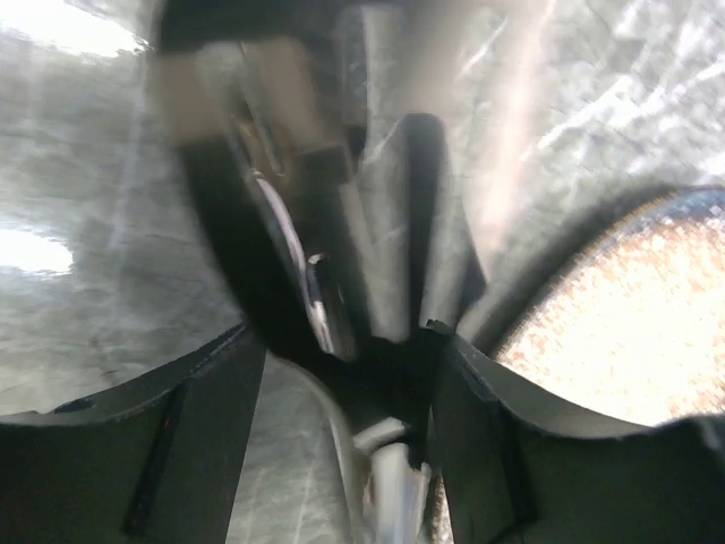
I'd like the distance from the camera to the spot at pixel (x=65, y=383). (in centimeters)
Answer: 13.2
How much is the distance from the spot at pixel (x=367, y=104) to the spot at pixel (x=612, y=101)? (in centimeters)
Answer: 11.6
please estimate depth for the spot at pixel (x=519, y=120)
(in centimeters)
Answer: 17.1
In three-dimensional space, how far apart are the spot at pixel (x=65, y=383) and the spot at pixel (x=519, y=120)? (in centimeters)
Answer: 18.1
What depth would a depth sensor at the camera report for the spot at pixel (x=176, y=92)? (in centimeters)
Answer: 11.9
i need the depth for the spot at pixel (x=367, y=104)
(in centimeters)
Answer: 14.3
